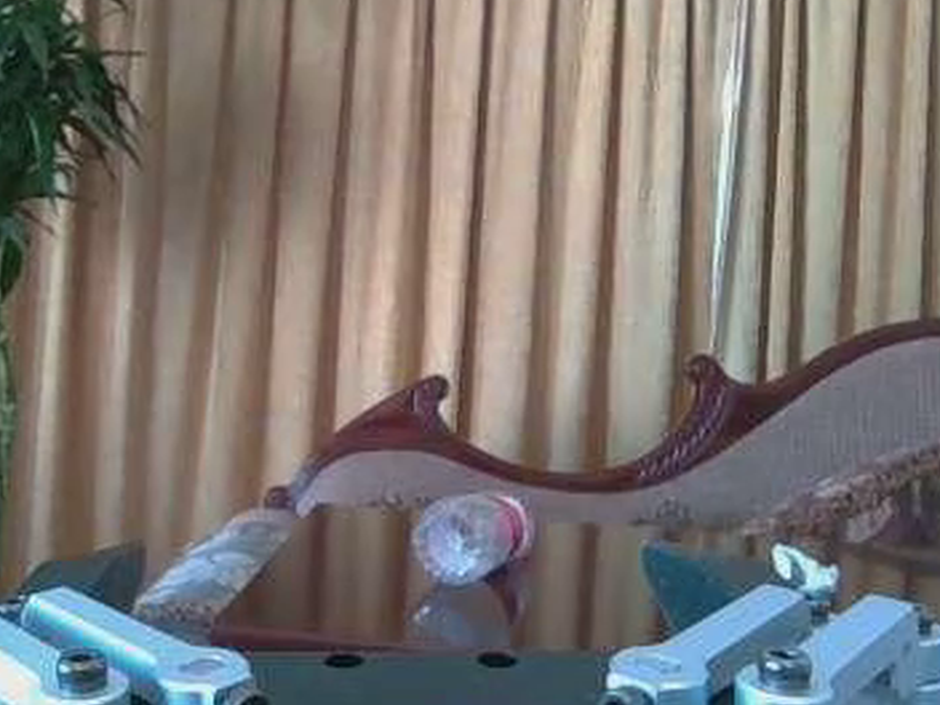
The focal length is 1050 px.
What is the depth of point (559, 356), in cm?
269.5
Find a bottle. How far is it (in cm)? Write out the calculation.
Position in the image: (465, 538)
Endpoints: (453, 498), (490, 572)
Span in the image = sqrt((490 - 453)^2 + (572 - 498)^2) = 83 px
True span ≈ 6.0 cm
Depth = focal length * true span / span in the image = 1050 * 6.0 / 83 = 75.9 cm
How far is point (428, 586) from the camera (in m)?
0.76
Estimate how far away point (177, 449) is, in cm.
281.9
